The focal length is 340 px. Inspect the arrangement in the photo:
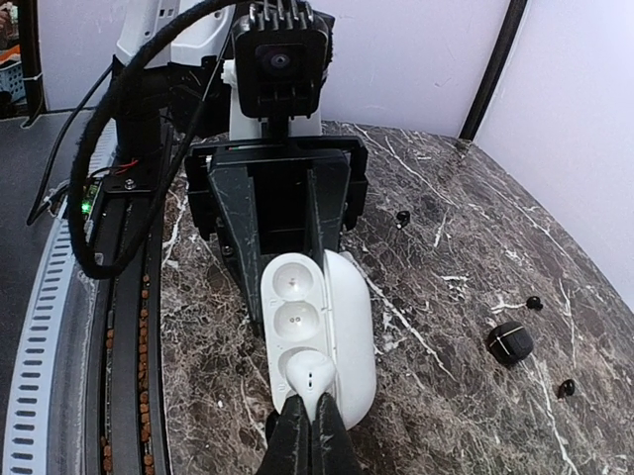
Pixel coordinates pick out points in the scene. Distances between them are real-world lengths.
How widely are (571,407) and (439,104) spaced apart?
718 mm

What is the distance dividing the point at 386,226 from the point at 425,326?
0.491 ft

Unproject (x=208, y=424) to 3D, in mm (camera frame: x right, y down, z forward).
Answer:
(-69, 130, 206)

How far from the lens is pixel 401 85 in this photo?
0.696 meters

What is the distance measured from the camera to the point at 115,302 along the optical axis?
0.261m

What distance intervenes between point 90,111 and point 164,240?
1.313 ft

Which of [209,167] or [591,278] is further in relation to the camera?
[591,278]

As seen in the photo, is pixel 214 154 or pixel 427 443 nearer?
pixel 214 154

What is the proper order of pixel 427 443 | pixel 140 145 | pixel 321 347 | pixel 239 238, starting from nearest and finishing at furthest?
pixel 321 347, pixel 239 238, pixel 427 443, pixel 140 145

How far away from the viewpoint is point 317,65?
0.123 metres

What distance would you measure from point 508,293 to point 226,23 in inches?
16.52

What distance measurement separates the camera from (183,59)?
0.240 metres

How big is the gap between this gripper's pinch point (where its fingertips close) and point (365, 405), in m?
0.024

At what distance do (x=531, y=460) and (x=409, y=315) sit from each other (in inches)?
7.47

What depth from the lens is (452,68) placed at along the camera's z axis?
694mm

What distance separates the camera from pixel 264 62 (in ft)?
0.390

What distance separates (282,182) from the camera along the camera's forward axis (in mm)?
174

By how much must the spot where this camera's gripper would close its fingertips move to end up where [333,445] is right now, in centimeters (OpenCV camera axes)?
(0.5, -0.5, -2.7)

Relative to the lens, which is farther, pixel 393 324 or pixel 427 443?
pixel 393 324

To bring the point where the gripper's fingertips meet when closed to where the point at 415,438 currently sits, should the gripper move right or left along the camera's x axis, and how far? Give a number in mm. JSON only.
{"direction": "right", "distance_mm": 83}

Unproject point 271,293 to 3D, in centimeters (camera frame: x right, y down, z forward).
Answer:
(-1.3, 2.0, 12.0)

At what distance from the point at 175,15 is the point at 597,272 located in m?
0.755

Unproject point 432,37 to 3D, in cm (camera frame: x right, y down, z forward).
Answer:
(27.6, -44.6, 62.7)

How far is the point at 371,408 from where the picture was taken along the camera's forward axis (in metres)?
0.239

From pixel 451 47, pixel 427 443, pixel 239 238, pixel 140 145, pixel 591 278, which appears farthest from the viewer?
pixel 451 47

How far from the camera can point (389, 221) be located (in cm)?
43.1

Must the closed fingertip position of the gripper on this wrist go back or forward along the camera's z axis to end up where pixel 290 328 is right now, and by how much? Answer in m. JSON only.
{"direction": "forward", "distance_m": 0.028}
